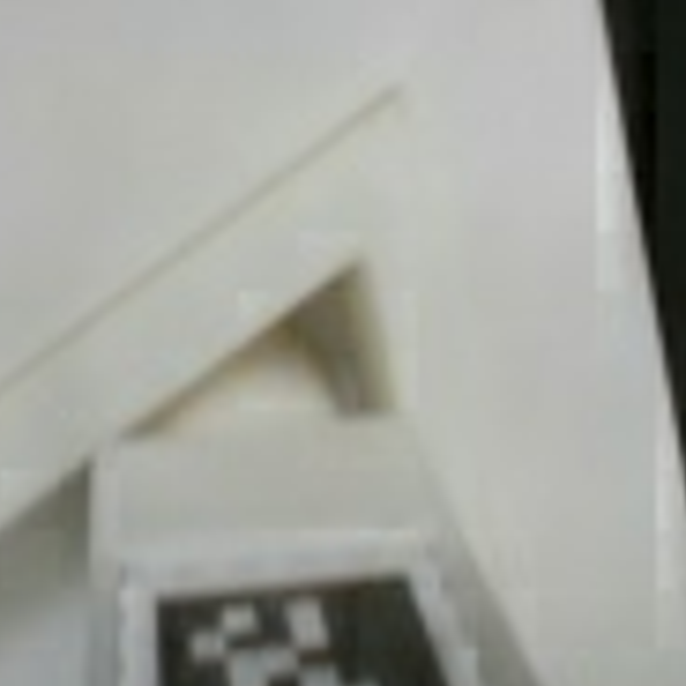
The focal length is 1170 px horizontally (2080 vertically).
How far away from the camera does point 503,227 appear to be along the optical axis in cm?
12.0

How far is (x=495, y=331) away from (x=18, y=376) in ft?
0.157

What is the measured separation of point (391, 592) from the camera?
0.086 m

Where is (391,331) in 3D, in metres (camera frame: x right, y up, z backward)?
(0.005, 0.001, -0.119)

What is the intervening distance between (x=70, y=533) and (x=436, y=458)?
0.156ft

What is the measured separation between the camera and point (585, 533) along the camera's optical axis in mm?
127

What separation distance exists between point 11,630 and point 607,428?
0.071 m

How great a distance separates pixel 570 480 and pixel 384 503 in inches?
1.45

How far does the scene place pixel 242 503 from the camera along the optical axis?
9.4 centimetres

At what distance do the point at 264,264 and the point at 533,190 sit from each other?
28mm

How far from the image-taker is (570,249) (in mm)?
122

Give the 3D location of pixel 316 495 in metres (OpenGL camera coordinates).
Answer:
(-0.002, -0.007, -0.095)

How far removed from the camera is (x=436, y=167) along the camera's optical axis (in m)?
0.118

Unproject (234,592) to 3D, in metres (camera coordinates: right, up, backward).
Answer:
(-0.008, -0.010, -0.085)

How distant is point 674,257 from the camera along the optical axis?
15.7 centimetres

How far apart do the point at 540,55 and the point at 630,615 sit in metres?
0.036

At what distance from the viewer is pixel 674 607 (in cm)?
13.0

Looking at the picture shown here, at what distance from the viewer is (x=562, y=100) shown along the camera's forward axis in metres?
0.119
